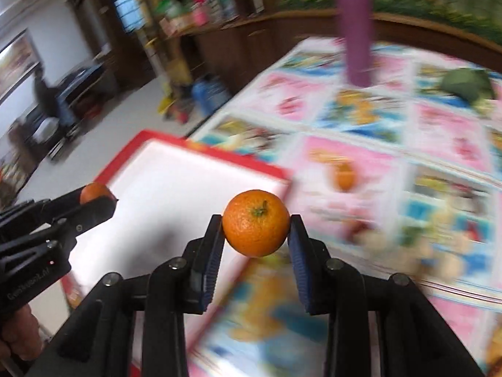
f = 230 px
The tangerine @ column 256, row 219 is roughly 3 cm across.
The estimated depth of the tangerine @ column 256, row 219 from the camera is 10 cm.
